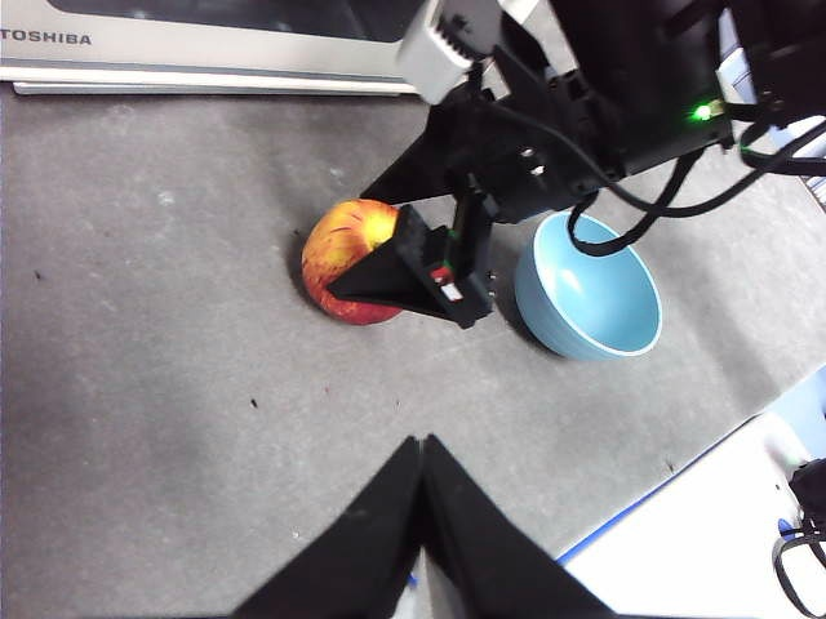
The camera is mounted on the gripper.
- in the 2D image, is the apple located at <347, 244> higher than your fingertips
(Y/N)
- Y
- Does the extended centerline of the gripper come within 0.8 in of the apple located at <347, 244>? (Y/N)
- N
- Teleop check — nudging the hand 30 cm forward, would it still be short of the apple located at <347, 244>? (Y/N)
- N
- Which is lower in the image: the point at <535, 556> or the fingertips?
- the point at <535, 556>
